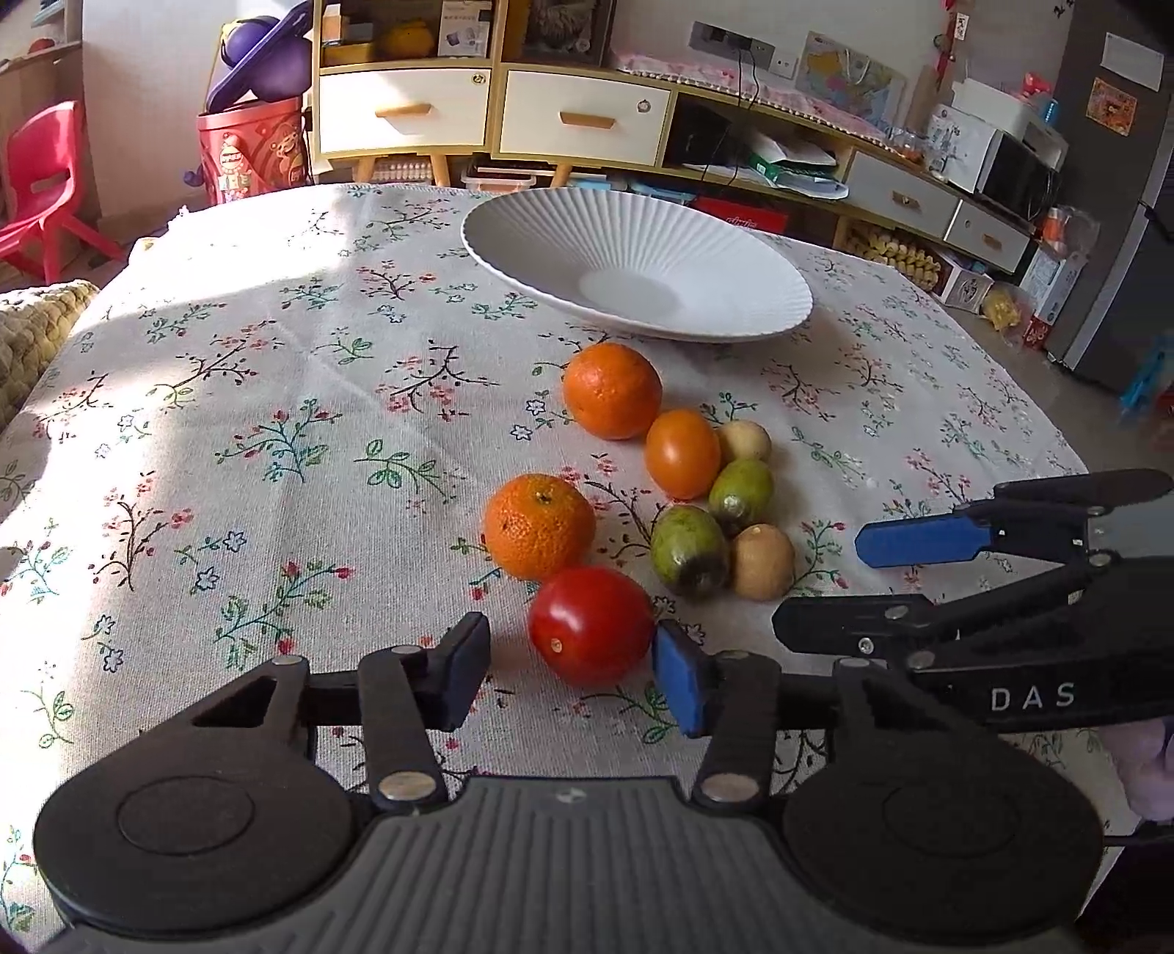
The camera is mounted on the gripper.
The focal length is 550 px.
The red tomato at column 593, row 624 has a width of 3 cm.
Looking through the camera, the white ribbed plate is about 34 cm away.
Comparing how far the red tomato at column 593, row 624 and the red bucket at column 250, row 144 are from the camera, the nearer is the red tomato.
